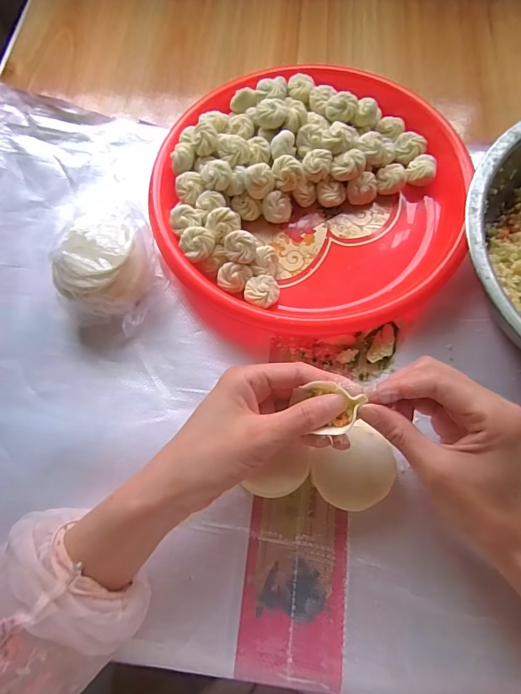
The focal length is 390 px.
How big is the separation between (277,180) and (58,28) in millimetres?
407

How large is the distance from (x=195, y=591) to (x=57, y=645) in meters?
0.096

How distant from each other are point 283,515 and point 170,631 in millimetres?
112

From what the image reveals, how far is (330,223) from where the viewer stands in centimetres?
38.5

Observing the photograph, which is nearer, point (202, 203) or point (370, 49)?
point (202, 203)

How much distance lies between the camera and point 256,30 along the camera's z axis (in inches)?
19.28

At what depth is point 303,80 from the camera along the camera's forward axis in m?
0.406

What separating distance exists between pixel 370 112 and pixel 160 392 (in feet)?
1.114

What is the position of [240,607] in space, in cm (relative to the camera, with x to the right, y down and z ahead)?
(-1.4, 18.9, 28.1)

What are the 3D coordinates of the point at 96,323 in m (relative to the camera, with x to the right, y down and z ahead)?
(-0.151, -0.022, 0.356)

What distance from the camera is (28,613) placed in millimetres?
208

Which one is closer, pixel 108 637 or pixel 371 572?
pixel 108 637

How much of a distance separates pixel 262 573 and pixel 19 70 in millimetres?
630

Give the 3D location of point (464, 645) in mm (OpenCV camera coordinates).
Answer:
(142, 207, 268)

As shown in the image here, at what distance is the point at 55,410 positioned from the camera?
0.332 m

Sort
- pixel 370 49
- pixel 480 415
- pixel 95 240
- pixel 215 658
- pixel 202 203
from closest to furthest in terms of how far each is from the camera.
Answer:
pixel 480 415
pixel 215 658
pixel 95 240
pixel 202 203
pixel 370 49

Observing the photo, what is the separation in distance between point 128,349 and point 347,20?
1.634ft

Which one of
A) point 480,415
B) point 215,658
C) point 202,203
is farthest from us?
point 202,203

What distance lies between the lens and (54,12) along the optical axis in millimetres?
513

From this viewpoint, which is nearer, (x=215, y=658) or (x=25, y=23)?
(x=215, y=658)

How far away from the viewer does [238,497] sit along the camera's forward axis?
30.4cm

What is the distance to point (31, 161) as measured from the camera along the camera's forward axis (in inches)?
16.34

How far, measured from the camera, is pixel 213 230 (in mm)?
347
